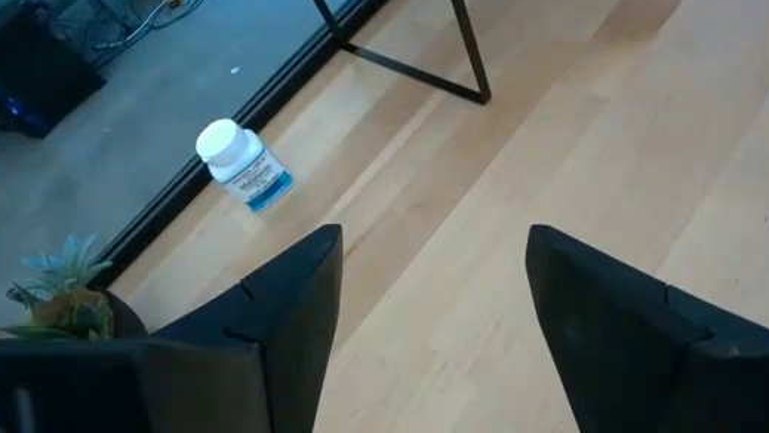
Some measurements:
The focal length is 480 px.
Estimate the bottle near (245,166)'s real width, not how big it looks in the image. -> roughly 4.9 centimetres
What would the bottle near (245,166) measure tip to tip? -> roughly 9.0 centimetres
